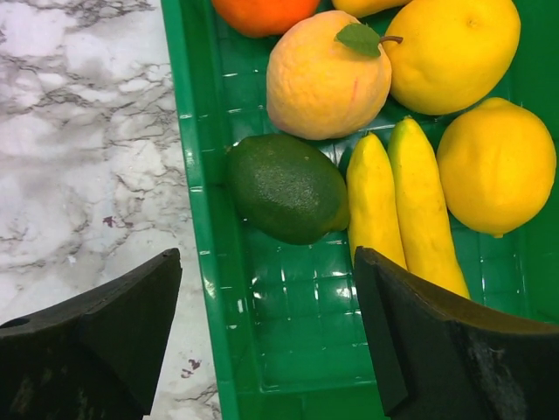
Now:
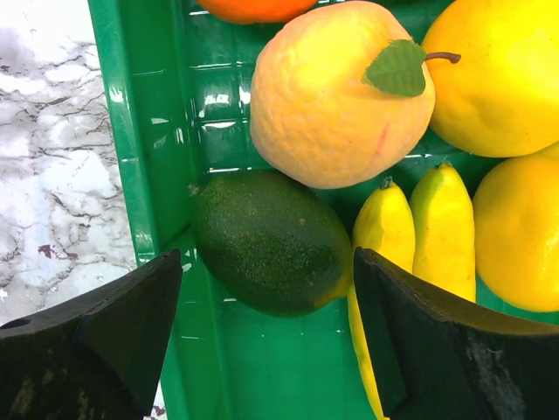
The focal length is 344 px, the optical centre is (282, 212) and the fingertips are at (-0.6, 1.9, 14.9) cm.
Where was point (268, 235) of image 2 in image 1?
[283, 167]
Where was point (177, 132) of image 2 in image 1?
[214, 115]
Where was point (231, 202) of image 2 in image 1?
[256, 148]
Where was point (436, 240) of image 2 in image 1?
[409, 175]
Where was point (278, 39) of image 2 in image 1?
[283, 38]
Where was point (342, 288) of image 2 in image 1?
[341, 217]
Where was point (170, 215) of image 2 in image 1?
[212, 170]
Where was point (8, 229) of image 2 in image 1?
[81, 205]
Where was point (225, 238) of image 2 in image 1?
[252, 172]
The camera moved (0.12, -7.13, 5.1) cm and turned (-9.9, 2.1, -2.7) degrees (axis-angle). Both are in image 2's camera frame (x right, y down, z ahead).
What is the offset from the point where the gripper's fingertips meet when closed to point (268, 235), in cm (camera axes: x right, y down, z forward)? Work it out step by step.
In image 1: (283, 167)
Lens distortion: small
With the camera's turn undone = (283, 167) rotated by (9.9, -2.1, 2.7) degrees = (274, 104)
Disparity in y = 104 - 235 = -131 px
Pixels from centre = 104 - 212 = -108 px
Depth = (focal length * move down - pixels from centre * move ahead) / disparity = (344 * (-7.13) - (-108) * 5.1) / (-131) = (-2452.72 - (-550.8)) / (-131) = -1901.92 / (-131) = 14.5 cm
Right of the camera = (x - centre x) * depth / focal length = (268 - 282) * 14.5 / 344 = -0.6 cm
Down from the camera = (y - centre y) * depth / focal length = (235 - 212) * 14.5 / 344 = 1.0 cm
From the fingertips = (right, down, depth) - fingertips = (-0.6, 1.0, 14.5) - (-0.6, 1.9, 14.9) = (0.0, -0.9, -0.4) cm
Between the fingers? yes
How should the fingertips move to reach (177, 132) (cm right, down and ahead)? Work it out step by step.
In image 1: (214, 115)
Lens distortion: small
With the camera's turn undone = (214, 115) rotated by (9.9, -2.1, 2.7) degrees = (202, 42)
Disparity in y = 42 - 132 = -90 px
Pixels from centre = 42 - 212 = -170 px
Depth = (focal length * move down - pixels from centre * move ahead) / disparity = (344 * (-7.13) - (-170) * 5.1) / (-90) = (-2452.72 - (-867)) / (-90) = -1585.72 / (-90) = 17.6 cm
Right of the camera = (x - centre x) * depth / focal length = (177 - 282) * 17.6 / 344 = -5.4 cm
Down from the camera = (y - centre y) * depth / focal length = (132 - 212) * 17.6 / 344 = -4.1 cm
From the fingertips = (right, down, depth) - fingertips = (-5.4, -4.1, 17.6) - (-0.6, 1.9, 14.9) = (-4.8, -6.0, 2.7) cm
Between the fingers? no
